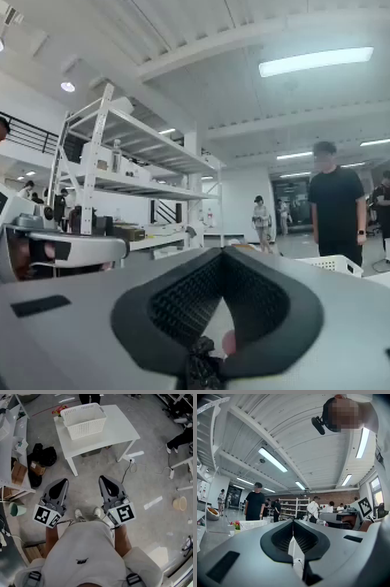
Q: Estimate how far pixel (182,70) lies from pixel (213,79) in the physical scene.
A: About 0.44 m, straight-line.
Q: Say the depth of pixel (330,98).
A: That's 2.08 m.
Q: From this vantage point, how far off is pixel (157,53)?
A: It's about 1.62 m away.
